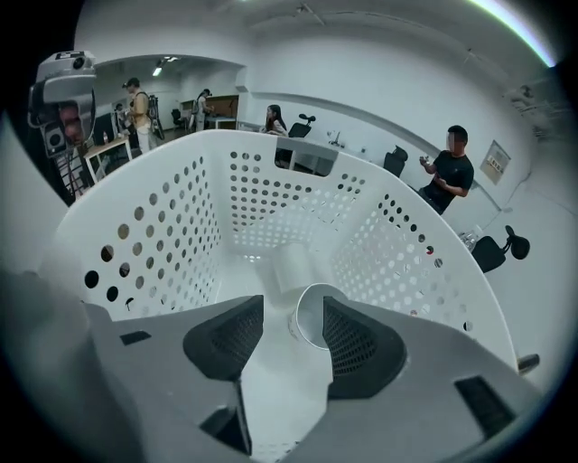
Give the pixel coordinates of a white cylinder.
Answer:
(287, 265)

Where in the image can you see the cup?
(310,318)

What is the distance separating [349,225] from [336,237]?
0.036 meters

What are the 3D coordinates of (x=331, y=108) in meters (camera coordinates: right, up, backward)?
(0.725, 2.180, -1.863)

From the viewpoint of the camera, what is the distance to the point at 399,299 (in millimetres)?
132

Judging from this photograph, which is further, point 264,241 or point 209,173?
point 264,241

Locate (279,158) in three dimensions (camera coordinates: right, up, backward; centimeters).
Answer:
(-18.5, 121.9, -211.1)

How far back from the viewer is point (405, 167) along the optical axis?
1716 mm

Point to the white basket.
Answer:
[172,235]

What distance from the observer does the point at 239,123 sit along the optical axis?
2.537 m

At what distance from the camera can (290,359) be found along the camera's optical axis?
0.171 meters

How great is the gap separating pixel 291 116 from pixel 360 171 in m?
3.105

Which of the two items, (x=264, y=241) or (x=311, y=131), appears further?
(x=311, y=131)

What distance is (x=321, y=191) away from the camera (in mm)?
191

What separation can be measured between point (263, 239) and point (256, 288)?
0.092 m

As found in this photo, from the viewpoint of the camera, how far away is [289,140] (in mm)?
147

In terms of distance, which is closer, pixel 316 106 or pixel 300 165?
pixel 316 106

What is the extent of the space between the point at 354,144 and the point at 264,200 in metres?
2.606

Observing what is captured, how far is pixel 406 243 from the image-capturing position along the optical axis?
136 mm

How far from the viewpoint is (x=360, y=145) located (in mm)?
1964
